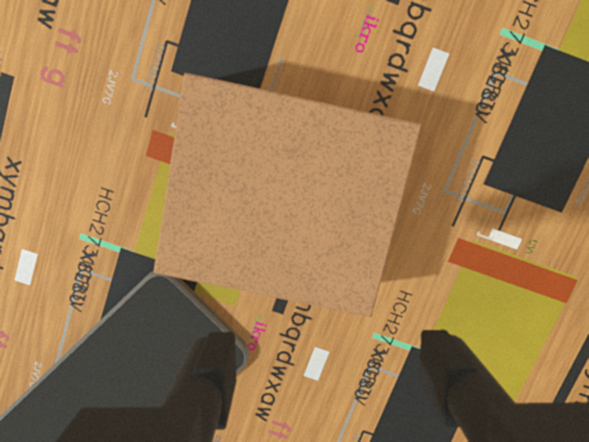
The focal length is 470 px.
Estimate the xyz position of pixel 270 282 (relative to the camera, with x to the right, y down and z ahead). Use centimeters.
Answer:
(-1.1, 2.8, 21.5)

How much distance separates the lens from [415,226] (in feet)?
0.832

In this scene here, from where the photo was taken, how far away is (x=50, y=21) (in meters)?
0.235

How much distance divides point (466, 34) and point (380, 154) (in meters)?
0.085

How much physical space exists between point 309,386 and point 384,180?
136mm

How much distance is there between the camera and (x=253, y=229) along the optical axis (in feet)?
0.690

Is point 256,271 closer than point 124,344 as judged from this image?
Yes

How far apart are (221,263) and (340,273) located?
0.176 feet

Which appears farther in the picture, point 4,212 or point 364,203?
point 4,212

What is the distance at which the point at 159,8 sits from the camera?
0.233 meters

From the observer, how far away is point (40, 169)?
0.251 metres

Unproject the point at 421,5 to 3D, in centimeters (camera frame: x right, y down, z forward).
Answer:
(6.1, -10.5, 23.0)

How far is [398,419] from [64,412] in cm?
19.2

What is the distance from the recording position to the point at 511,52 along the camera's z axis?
0.234 meters

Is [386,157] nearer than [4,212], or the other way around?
[386,157]

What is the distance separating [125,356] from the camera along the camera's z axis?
264 millimetres

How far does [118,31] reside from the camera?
0.773 feet

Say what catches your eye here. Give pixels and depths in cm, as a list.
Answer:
- phone [119, 360]: 26.4 cm
- box [282, 194]: 20.7 cm
